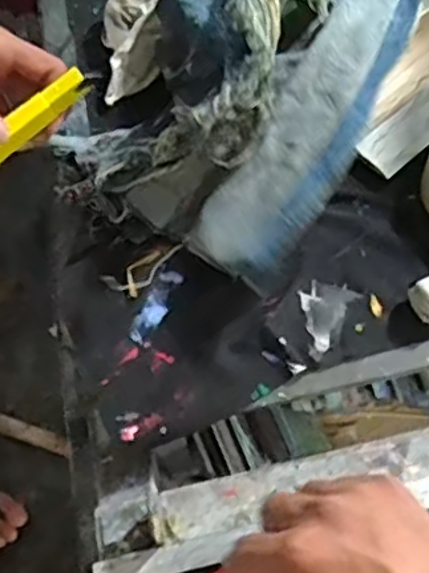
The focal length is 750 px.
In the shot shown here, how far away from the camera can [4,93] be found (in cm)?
51.2

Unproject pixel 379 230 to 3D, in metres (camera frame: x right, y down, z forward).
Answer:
(0.125, -0.042, 0.558)

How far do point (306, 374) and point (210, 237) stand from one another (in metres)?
0.11

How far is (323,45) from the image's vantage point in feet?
1.69

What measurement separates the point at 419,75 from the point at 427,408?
66.1 centimetres

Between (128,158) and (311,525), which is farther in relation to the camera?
(128,158)

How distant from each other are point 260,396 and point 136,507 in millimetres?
106

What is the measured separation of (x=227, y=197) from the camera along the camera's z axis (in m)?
0.52

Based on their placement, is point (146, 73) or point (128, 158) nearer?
point (128, 158)

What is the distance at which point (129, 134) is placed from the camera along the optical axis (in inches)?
23.18

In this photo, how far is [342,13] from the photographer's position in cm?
52.1

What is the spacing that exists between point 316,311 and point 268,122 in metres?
0.14

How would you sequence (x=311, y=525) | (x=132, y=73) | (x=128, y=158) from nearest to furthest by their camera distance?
1. (x=311, y=525)
2. (x=128, y=158)
3. (x=132, y=73)

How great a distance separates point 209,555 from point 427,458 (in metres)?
0.15

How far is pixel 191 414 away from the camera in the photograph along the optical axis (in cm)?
51.5

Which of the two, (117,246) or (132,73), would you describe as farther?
(132,73)

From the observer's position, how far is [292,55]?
518mm

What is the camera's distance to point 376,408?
116.7 cm

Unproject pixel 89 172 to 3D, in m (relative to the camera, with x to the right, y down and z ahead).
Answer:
(-0.095, -0.087, 0.569)

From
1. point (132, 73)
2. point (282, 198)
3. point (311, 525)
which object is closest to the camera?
point (311, 525)

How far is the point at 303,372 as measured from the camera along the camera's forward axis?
1.688 feet

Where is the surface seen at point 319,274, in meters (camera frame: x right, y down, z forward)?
(0.077, -0.009, 0.549)

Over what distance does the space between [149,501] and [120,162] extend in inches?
9.26
